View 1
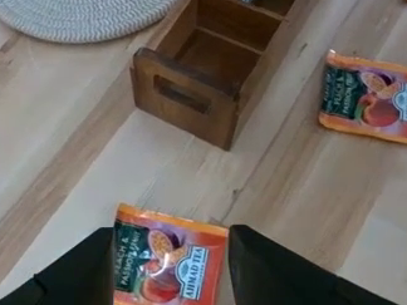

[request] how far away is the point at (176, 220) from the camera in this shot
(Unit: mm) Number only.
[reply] 264
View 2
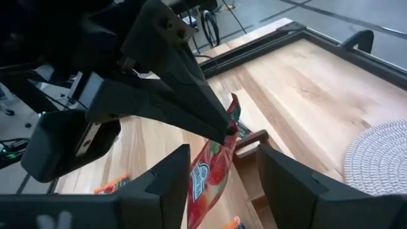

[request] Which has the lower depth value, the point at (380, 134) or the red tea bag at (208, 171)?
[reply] red tea bag at (208, 171)
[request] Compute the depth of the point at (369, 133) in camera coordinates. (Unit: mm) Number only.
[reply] 305
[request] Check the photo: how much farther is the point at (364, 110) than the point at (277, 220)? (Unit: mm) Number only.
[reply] 263
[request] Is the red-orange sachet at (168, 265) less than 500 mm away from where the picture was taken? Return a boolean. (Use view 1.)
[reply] True
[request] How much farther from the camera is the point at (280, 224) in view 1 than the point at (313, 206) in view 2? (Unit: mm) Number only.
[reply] 213
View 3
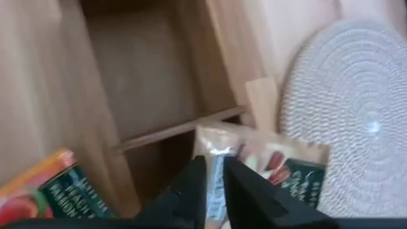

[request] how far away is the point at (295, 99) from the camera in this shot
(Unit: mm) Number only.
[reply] 203
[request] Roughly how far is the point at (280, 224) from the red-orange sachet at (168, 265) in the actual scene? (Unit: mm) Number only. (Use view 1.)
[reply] 78
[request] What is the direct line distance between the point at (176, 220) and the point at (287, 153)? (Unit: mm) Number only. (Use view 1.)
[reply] 91
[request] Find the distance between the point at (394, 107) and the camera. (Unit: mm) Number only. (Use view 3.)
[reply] 249
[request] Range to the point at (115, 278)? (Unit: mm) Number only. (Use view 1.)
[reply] 246
